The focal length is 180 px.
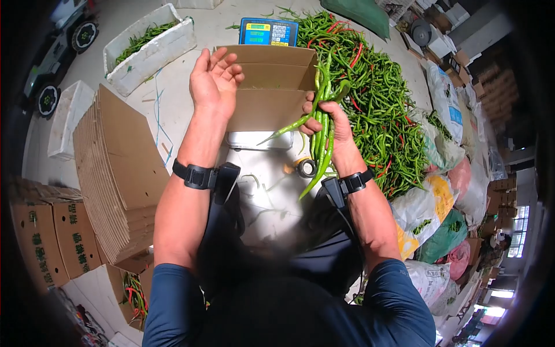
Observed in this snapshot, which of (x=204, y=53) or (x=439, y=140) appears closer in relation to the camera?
(x=204, y=53)

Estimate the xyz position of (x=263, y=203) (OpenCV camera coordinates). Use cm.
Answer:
(-7.2, 19.3, 83.8)

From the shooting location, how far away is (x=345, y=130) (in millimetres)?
320

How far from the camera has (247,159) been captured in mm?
842

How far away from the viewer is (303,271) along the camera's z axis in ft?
1.399

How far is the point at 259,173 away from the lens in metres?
0.845

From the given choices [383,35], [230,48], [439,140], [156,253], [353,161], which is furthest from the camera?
[383,35]

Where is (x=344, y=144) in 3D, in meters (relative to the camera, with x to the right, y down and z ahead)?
(0.137, -0.040, 0.351)

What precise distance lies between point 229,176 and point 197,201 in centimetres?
6.6

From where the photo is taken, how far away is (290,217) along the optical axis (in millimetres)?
819

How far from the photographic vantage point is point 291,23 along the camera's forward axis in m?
0.568

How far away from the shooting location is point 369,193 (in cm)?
32.7

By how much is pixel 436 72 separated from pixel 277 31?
5.979ft

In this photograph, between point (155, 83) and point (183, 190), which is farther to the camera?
point (155, 83)

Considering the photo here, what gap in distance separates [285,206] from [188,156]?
2.107 ft

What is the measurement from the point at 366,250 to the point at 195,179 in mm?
375

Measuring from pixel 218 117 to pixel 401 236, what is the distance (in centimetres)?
88.9

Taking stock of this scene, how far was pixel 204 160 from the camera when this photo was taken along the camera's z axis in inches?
10.23

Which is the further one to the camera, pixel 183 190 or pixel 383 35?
pixel 383 35

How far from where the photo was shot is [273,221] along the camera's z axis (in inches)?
32.80

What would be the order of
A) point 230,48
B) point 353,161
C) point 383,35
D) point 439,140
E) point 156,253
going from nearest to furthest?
point 156,253
point 353,161
point 230,48
point 439,140
point 383,35

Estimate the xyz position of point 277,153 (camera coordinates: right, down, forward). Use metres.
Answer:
(-0.005, -0.048, 0.845)

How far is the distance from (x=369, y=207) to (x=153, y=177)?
0.739m
